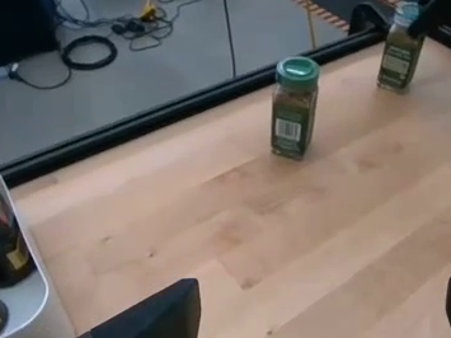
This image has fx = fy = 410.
- depth reading for the green lid seen at (297, 69): 42.1 centimetres
- the green-lidded spice jar seen at (292, 107) length estimate: 11.0 centimetres
- the green-lidded spice jar seen at (292, 107) grip opening: 4.5 centimetres
